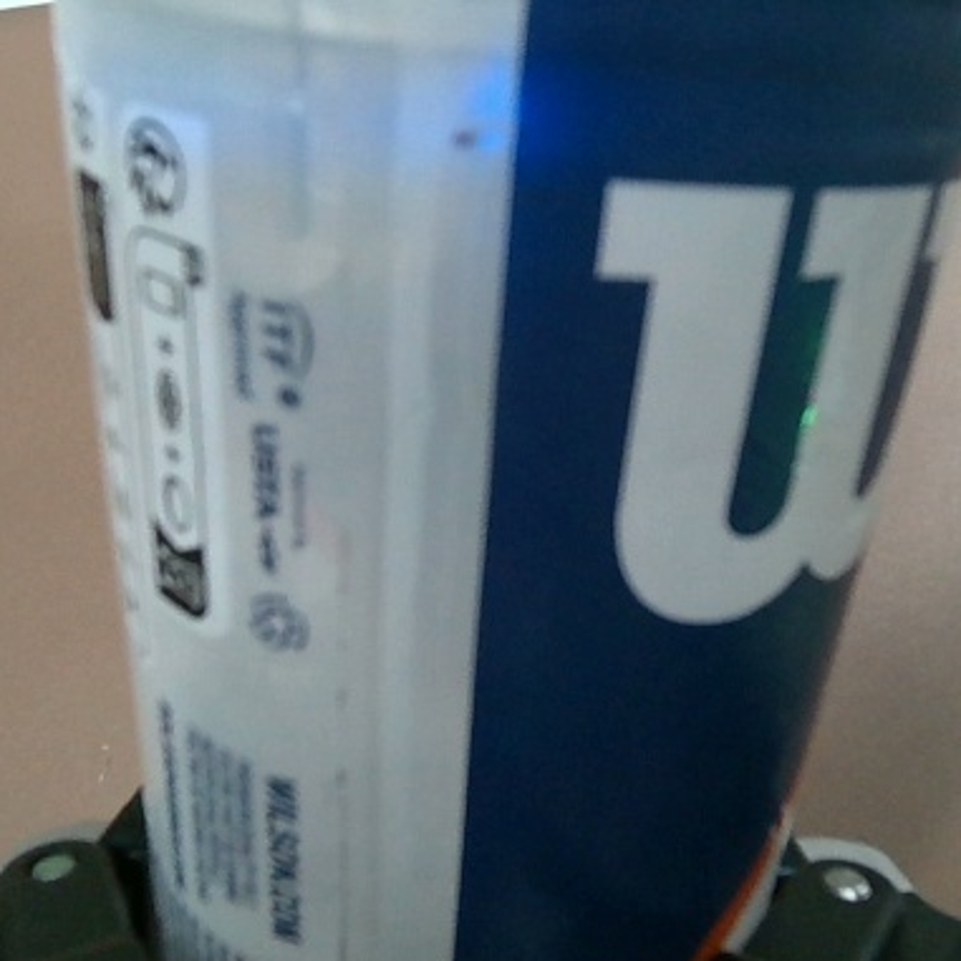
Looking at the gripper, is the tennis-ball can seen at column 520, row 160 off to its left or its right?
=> Right
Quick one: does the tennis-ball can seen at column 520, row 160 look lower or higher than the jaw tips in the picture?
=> Higher
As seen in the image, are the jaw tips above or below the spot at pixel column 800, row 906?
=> Above
